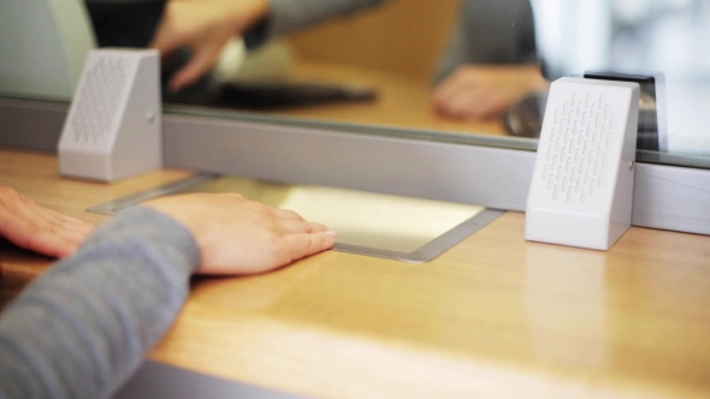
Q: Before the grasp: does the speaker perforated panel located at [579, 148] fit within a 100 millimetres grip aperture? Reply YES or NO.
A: YES
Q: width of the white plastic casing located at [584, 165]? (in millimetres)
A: The white plastic casing located at [584, 165]: about 83 millimetres.
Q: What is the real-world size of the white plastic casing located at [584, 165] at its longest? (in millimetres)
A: My estimate is 140 millimetres.
